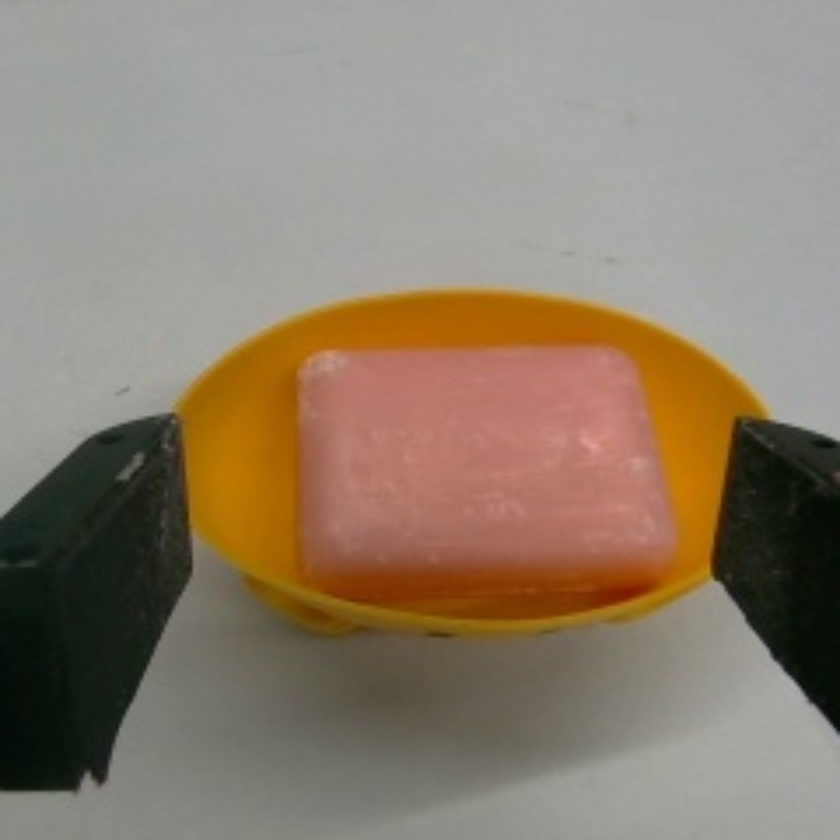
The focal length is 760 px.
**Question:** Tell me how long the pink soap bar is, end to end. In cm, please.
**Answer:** 7.3 cm

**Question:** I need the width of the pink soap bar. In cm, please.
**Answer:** 5.2 cm

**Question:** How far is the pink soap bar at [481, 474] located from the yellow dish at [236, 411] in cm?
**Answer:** 5.5 cm

